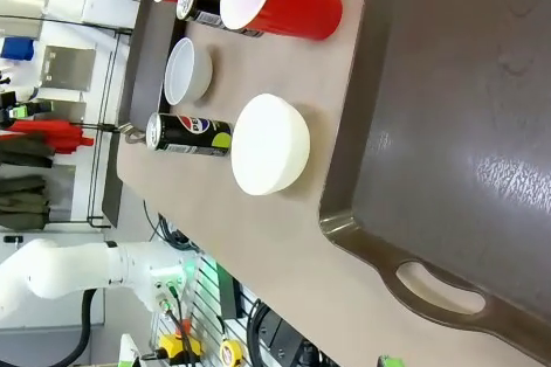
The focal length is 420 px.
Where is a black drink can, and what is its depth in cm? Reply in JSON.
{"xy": [179, 133], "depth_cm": 54.9}
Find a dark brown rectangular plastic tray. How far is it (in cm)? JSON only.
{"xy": [475, 171], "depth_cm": 29.3}
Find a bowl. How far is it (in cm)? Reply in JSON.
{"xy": [269, 150], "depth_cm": 44.2}
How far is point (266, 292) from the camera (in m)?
0.532
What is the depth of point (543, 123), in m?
0.241
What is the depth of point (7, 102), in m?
0.801
